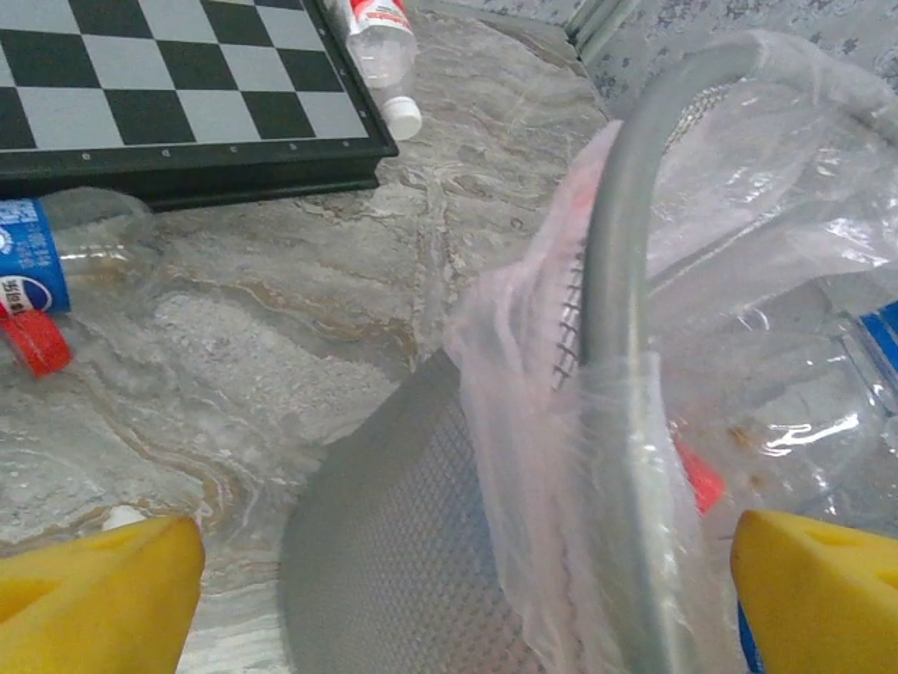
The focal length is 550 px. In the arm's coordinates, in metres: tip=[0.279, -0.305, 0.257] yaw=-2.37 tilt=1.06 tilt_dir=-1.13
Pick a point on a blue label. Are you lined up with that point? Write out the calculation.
Blue label: pixel (32, 281)
Spot straight below the gripper: (226, 612)
Gap right in the image ≈ -0.119 m
Gap up in the image ≈ 0.128 m
Image right, in the arm's axes = (cos(yaw), sin(yaw)) = (cos(-2.37), sin(-2.37)) = (-0.717, -0.697)
Image up, in the arm's axes = (-sin(yaw), cos(yaw)) = (0.697, -0.717)
Move = gap right × image right + gap up × image up = -0.119 × (-0.717, -0.697) + 0.128 × (0.697, -0.717) = (0.175, -0.009) m
Goal = tip + move = (0.279, -0.305) + (0.175, -0.009) = (0.454, -0.314) m
Length of the move = √(0.175² + (-0.009)²) = 0.175 m
Lined up (within 0.02 m)? 0.175 ≥ 0.02, so no
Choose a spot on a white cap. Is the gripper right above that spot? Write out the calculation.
White cap: pixel (400, 111)
Spot straight below the gripper: (226, 612)
Gap right in the image ≈ 0.049 m
Gap up in the image ≈ 0.346 m
Image right, in the arm's axes = (cos(yaw), sin(yaw)) = (cos(-2.37), sin(-2.37)) = (-0.717, -0.697)
Image up, in the arm's axes = (-sin(yaw), cos(yaw)) = (0.697, -0.717)
Move = gap right × image right + gap up × image up = 0.049 × (-0.717, -0.697) + 0.346 × (0.697, -0.717) = (0.206, -0.282) m
Goal = tip + move = (0.279, -0.305) + (0.206, -0.282) = (0.485, -0.587) m
Length of the move = √(0.206² + (-0.282)²) = 0.349 m
Lined up (within 0.02 m)? 0.349 ≥ 0.02, so no
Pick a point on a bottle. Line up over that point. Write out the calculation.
Bottle: pixel (70, 245)
Spot straight below the gripper: (226, 612)
Gap right in the image ≈ -0.112 m
Gap up in the image ≈ 0.153 m
Image right, in the arm's axes = (cos(yaw), sin(yaw)) = (cos(-2.37), sin(-2.37)) = (-0.717, -0.697)
Image up, in the arm's axes = (-sin(yaw), cos(yaw)) = (0.697, -0.717)
Move = gap right × image right + gap up × image up = -0.112 × (-0.717, -0.697) + 0.153 × (0.697, -0.717) = (0.187, -0.032) m
Goal = tip + move = (0.279, -0.305) + (0.187, -0.032) = (0.466, -0.337) m
Length of the move = √(0.187² + (-0.032)²) = 0.190 m
Lined up to begin with (within 0.02 m)? 0.190 ≥ 0.02, so no
